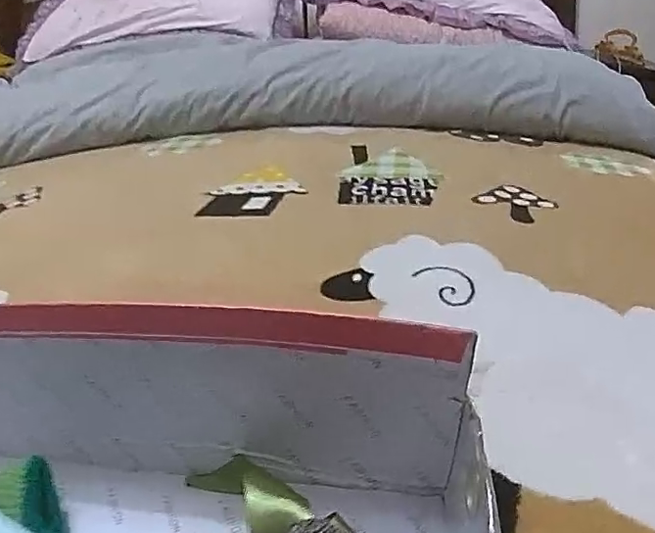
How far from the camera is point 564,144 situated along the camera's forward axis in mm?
847

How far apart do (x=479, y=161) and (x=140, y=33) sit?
1.001 m

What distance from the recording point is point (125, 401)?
0.767ft

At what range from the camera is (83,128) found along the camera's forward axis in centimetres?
90.2

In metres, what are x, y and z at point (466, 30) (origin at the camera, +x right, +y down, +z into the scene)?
(0.343, -0.594, 1.387)

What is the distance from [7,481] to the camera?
7.83 inches

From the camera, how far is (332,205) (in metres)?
0.582

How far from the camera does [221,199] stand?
613 millimetres

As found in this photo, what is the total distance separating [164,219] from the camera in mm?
569

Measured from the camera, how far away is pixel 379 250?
1.544 feet

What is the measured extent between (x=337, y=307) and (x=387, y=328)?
0.192 meters

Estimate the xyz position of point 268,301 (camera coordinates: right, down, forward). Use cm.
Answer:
(-3.9, 2.3, 40.0)

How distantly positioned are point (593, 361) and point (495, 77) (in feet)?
2.131

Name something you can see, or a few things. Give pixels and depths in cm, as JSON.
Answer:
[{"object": "leaf-like scrap", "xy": [263, 498], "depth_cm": 20.6}]

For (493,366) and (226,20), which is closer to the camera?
(493,366)

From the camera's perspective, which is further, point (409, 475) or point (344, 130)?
point (344, 130)

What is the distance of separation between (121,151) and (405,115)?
421mm

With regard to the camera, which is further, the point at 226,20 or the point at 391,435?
the point at 226,20
